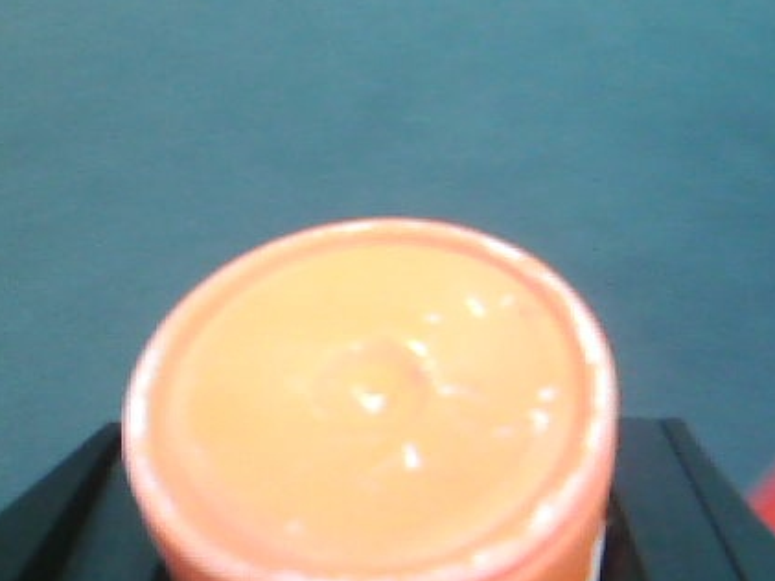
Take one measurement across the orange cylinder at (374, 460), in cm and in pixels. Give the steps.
Physical size: about 4.7 cm
Edge pixels: (124, 460), (613, 460)
Size in pixels = 613 - 124 = 489 px
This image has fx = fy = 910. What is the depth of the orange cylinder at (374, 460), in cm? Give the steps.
Distance = focal length * physical size / size in pixels = 910 * 4.7 / 489 = 8.7 cm
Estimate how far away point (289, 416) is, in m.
0.091
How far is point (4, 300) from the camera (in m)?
0.496
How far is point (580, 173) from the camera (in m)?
0.572
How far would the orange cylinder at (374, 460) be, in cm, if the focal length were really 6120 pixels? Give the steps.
Distance = focal length * physical size / size in pixels = 6120 * 4.7 / 489 = 58.8 cm
